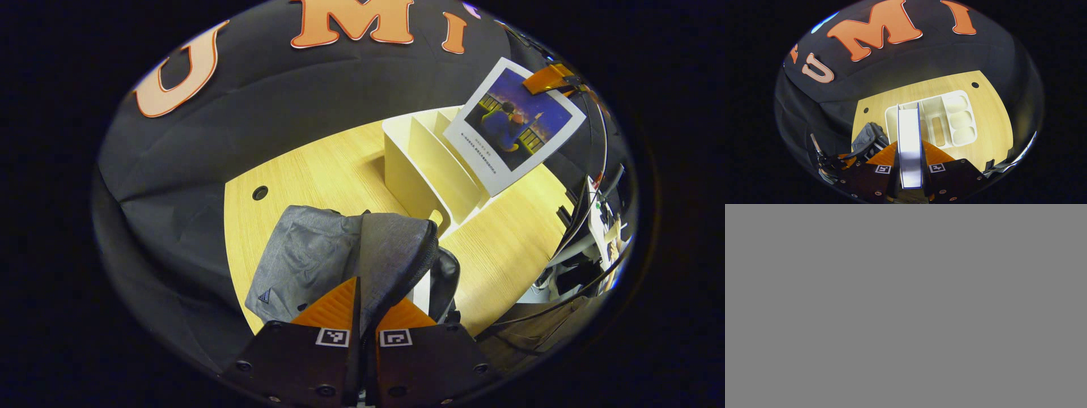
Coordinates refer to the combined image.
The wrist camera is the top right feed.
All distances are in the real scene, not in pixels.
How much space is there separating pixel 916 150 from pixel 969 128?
0.863ft

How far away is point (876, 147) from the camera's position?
1.494 feet

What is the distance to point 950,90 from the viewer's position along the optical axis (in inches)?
20.52

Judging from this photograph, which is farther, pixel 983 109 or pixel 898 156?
pixel 983 109

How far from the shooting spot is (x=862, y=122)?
65.7 centimetres

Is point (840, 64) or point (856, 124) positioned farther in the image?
point (856, 124)

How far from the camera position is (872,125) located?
1.859 feet

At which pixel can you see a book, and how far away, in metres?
(909, 141), 0.125 metres

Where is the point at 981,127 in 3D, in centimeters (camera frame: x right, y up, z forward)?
(38.1, -13.4, 33.4)

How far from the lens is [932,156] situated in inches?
3.59

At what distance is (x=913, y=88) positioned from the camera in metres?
0.644

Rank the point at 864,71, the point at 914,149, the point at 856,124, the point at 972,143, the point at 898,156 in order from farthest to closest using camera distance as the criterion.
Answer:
1. the point at 856,124
2. the point at 864,71
3. the point at 972,143
4. the point at 914,149
5. the point at 898,156

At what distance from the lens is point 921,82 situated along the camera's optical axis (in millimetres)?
642

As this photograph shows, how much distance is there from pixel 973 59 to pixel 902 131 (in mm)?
621

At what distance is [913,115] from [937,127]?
13.67 inches

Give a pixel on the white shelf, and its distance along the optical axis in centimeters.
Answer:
(960,119), 29.1 centimeters

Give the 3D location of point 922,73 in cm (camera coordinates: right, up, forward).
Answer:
(10.3, 22.1, 55.1)

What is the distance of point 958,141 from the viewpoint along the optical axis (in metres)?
0.255

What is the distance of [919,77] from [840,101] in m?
0.830
